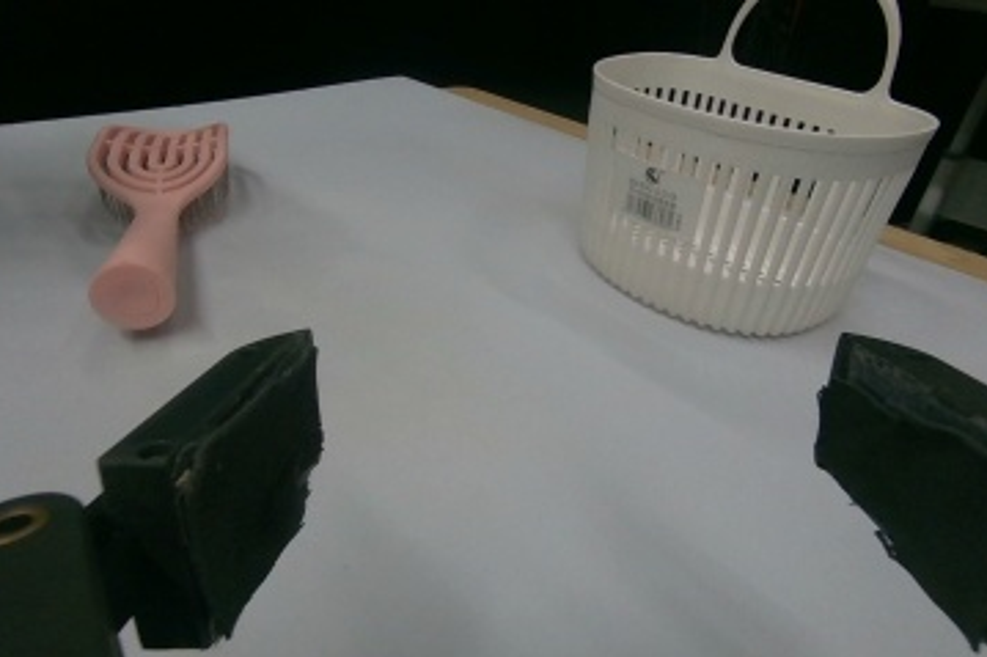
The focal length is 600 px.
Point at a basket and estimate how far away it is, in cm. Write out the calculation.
Location: (749, 163)
Endpoints: (586, 167), (914, 167)
Span in pixels = 914 − 586 = 328 px
True span ≈ 14.3 cm
Distance = focal length × true span / span in pixels = 600 × 14.3 / 328 = 26.2 cm
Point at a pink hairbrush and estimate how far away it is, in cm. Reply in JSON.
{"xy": [158, 171], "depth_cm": 33.6}
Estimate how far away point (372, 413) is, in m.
0.23
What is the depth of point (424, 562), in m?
0.18
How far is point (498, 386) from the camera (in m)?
0.25
